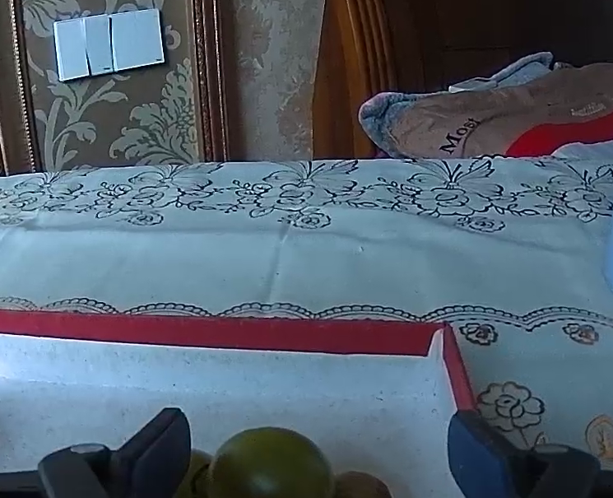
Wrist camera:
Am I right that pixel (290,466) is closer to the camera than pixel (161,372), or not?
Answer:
yes
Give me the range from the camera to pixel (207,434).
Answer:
about 0.225 metres
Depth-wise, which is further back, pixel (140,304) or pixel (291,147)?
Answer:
pixel (291,147)
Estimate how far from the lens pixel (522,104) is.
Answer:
about 1.116 metres
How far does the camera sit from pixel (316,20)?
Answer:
about 1.166 metres
